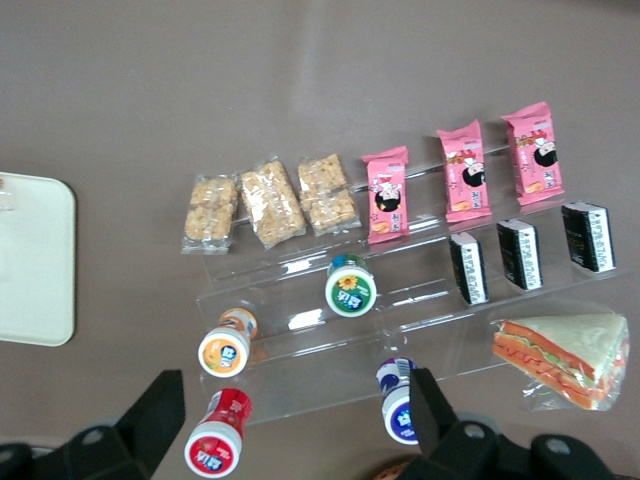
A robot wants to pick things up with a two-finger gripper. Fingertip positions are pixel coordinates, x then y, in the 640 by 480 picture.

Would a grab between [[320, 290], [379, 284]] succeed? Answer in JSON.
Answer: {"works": true}

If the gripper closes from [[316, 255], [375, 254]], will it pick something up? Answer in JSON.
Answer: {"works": false, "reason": "slips"}

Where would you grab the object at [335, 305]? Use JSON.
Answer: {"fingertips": [[317, 290], [381, 280]]}

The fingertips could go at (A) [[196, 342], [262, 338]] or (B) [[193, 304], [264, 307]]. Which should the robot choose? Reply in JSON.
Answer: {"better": "A", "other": "misses"}

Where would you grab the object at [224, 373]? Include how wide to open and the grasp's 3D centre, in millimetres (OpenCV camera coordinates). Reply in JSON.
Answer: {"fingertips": [[201, 328], [256, 359]], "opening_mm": 76, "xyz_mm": [-115, 126, 466]}

